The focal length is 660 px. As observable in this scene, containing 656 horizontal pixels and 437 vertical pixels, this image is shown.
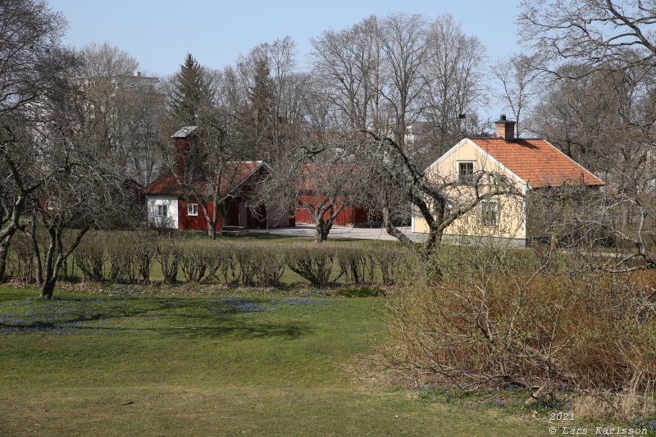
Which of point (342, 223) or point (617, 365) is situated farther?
point (342, 223)

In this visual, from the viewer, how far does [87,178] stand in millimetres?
13672

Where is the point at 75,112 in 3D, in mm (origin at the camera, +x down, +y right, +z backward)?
(-5017, -11998, -31453)

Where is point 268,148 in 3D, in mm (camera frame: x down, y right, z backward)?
(-5469, -4665, -52031)

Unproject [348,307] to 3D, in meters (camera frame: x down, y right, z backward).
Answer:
(2.17, 0.49, -16.25)

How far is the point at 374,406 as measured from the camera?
7828 mm

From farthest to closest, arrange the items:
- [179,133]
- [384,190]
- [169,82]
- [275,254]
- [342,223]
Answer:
[169,82] > [342,223] > [179,133] > [275,254] > [384,190]

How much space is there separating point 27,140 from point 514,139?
2739cm

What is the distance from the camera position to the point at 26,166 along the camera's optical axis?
14.3 metres

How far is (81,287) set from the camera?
19.3 m

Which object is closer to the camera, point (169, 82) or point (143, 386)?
point (143, 386)

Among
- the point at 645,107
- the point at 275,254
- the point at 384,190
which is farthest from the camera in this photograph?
the point at 645,107

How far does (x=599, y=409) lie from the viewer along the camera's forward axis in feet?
23.6

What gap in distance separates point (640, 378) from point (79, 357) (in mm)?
8504

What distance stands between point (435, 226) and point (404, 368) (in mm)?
4464

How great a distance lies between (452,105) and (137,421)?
167 ft

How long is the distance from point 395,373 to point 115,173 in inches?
327

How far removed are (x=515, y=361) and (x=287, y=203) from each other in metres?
9.30

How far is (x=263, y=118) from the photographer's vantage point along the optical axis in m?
56.6

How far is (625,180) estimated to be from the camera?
12.7 m

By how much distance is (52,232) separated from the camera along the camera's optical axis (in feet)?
53.0

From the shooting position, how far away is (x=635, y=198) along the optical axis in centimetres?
1021

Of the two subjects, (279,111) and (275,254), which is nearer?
(275,254)
